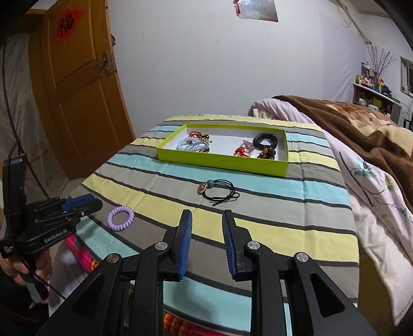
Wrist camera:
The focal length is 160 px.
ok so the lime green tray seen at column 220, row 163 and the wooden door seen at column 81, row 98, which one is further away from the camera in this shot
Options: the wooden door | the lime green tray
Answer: the wooden door
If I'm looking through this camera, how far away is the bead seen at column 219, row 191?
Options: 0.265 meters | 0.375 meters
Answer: 0.265 meters
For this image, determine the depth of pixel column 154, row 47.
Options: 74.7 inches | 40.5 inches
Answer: 40.5 inches
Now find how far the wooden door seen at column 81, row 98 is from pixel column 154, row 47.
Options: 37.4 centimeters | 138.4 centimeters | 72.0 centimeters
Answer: 72.0 centimeters
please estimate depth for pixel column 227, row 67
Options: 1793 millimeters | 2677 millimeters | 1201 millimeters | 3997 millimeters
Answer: 1201 millimeters
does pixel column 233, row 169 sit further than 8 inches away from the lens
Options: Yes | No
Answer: Yes
